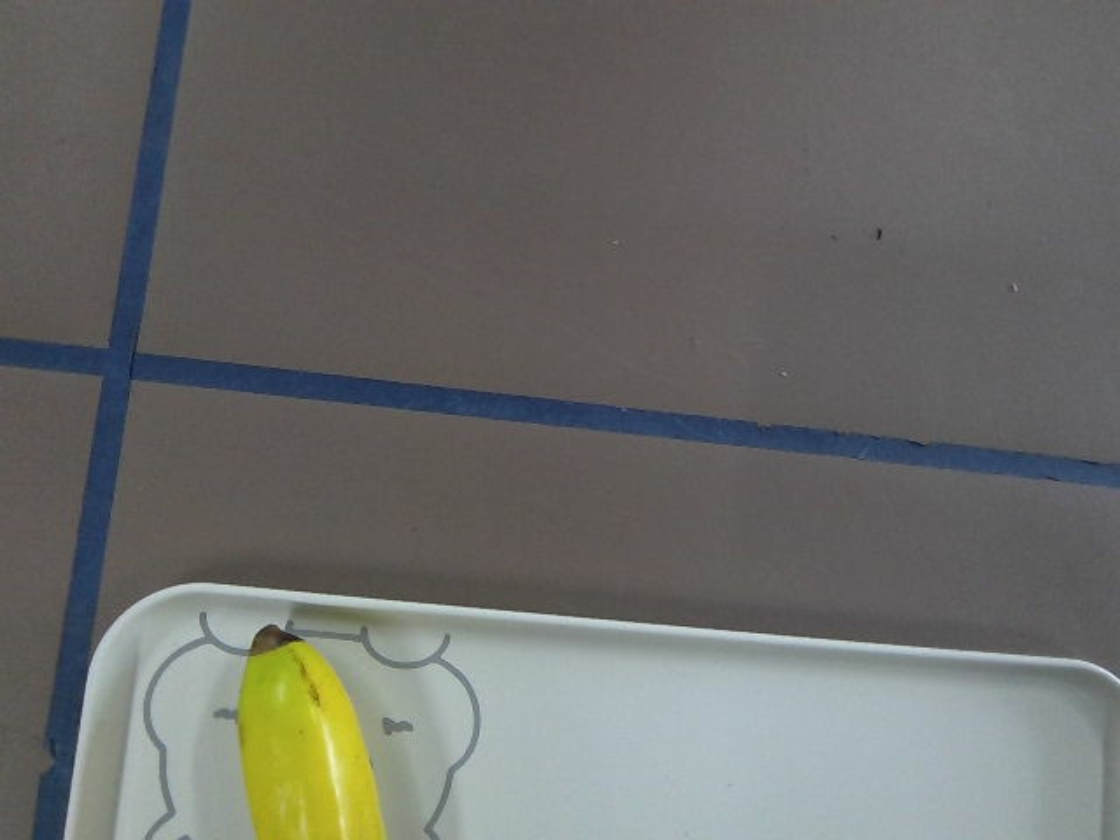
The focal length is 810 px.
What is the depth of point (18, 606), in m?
0.277
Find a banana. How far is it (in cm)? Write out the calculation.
Location: (305, 760)
Edges: (240, 748), (359, 726)
Size in pixels = √((359 - 240)² + (748 - 726)²) = 121 px
Real size ≈ 3.6 cm
Distance from the camera = focal length × real size / size in pixels = 810 × 3.6 / 121 = 24.1 cm
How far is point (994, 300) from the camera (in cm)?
32.7
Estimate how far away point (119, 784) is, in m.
0.272
